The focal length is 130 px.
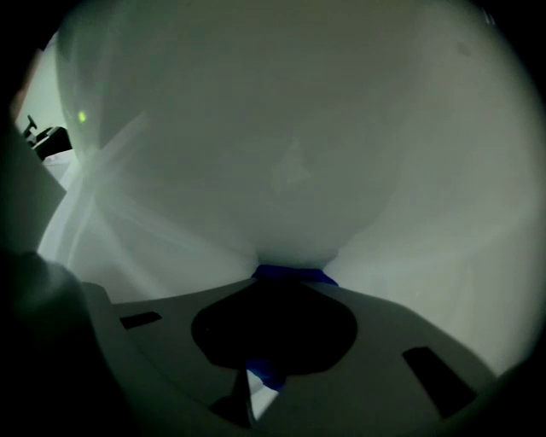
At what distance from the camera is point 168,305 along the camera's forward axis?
0.149 feet

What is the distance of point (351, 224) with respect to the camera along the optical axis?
0.250 feet

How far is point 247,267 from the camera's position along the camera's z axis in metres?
0.095

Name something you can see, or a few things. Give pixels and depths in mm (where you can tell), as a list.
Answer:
- blue cloth [290, 274]: 106 mm
- white inner wall [290, 154]

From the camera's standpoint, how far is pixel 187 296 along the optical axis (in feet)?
0.193

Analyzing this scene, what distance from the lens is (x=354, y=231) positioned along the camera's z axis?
7.8 centimetres

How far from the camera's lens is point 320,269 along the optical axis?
10.8 centimetres

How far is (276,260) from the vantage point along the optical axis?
0.333 ft

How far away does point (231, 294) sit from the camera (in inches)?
2.76
